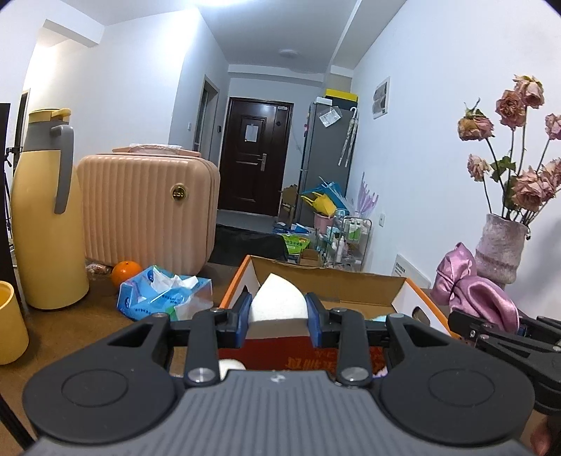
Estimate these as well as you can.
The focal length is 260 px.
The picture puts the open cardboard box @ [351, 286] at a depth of 0.50 meters.
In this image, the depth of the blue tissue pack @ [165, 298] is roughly 0.34 meters.
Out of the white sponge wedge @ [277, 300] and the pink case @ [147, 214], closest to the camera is the white sponge wedge.
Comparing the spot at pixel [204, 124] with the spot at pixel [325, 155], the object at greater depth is the spot at pixel [204, 124].
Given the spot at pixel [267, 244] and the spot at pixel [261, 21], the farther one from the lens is the spot at pixel [261, 21].
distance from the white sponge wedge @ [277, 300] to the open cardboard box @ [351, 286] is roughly 0.39 meters
